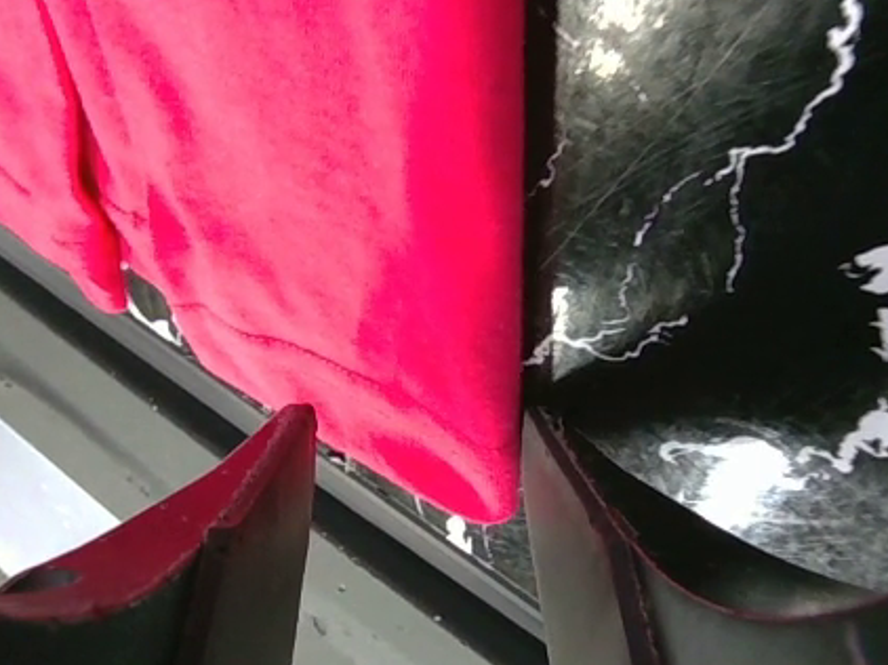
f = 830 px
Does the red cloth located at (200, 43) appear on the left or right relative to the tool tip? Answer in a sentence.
I'm going with left.
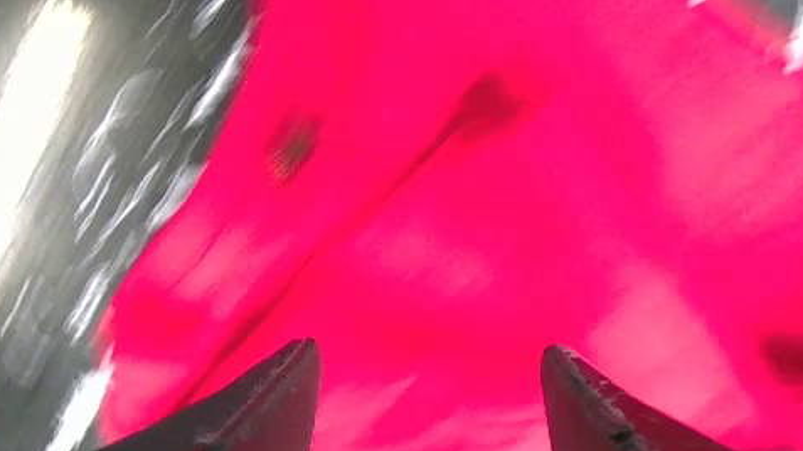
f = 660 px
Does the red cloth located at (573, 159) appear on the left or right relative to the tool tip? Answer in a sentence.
I'm going with right.
